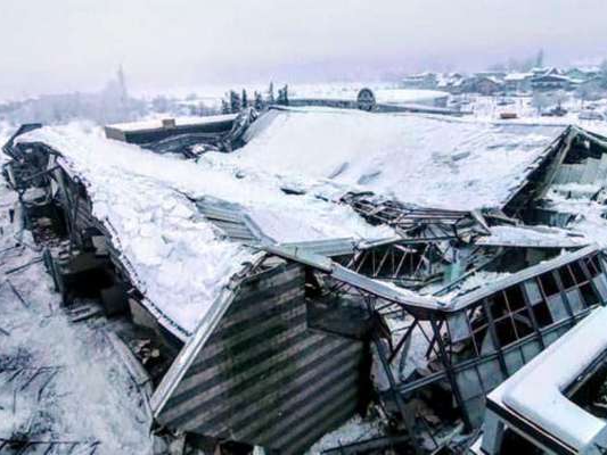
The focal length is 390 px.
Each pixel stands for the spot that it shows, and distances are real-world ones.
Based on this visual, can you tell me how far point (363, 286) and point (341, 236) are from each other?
4.22 meters

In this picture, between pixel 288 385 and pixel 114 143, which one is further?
pixel 114 143

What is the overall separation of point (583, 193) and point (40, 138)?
1169 inches

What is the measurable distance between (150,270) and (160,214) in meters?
2.72

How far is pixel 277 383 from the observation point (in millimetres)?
7208

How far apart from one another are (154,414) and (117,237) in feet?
20.0

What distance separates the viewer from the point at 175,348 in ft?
28.9

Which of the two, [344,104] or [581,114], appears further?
[581,114]

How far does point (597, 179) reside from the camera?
17.0 meters

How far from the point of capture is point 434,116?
2134 centimetres

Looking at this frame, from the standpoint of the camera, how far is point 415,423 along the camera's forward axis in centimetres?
789

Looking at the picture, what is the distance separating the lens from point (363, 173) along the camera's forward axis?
1923 centimetres

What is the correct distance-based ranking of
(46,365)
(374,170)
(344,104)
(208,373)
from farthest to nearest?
(344,104), (374,170), (46,365), (208,373)

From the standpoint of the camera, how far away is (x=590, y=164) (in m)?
17.4

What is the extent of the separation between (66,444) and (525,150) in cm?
1785

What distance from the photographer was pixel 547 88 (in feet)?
213

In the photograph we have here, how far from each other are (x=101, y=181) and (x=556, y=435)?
49.3 ft

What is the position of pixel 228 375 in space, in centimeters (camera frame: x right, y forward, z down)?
(-127, 658, 251)

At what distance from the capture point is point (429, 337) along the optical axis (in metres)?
9.48

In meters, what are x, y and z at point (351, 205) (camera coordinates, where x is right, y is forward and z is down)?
(1.86, 15.34, -0.87)

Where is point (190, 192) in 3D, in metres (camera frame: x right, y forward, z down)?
(-3.94, 13.53, -1.21)

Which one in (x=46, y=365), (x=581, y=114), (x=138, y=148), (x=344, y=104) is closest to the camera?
(x=46, y=365)

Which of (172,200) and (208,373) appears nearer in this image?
(208,373)
